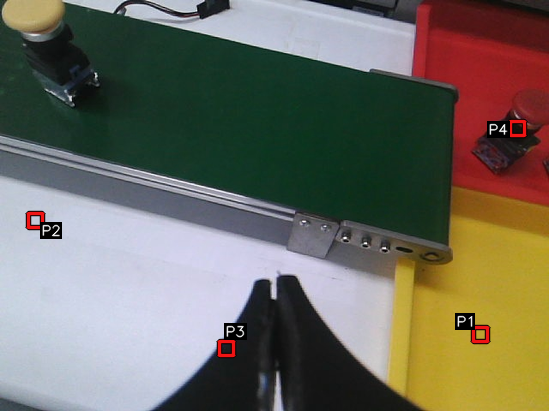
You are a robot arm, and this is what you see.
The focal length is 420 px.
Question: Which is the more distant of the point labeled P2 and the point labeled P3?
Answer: The point labeled P2

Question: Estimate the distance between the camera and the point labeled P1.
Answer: About 335 millimetres

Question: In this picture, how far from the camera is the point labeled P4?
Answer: About 365 millimetres

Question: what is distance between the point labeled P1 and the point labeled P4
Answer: About 176 millimetres

